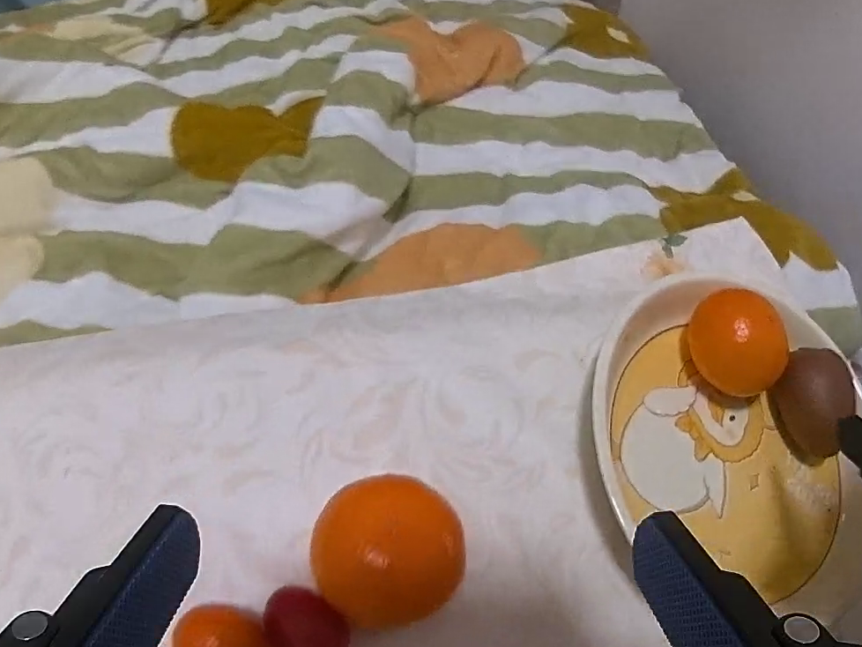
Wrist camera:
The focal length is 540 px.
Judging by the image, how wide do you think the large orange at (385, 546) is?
5.5 cm.
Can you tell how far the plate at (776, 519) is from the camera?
23.4 cm.
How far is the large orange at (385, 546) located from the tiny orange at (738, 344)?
19.3 cm.
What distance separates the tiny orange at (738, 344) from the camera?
23.6 cm.
